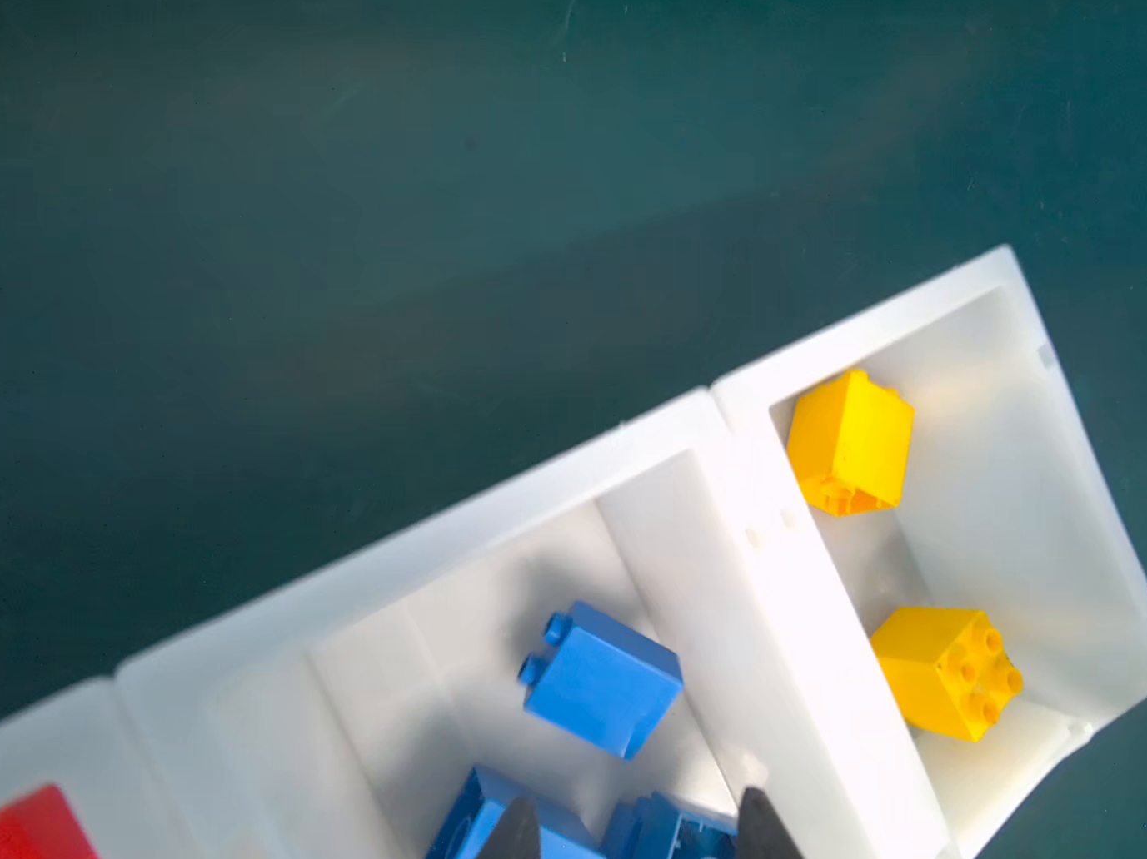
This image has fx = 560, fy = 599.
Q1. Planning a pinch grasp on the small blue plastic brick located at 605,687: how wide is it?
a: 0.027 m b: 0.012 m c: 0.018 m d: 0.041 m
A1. d: 0.041 m

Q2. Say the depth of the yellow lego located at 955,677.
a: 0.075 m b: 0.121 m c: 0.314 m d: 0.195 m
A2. d: 0.195 m

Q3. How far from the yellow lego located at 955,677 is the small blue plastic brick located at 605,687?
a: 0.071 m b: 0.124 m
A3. b: 0.124 m

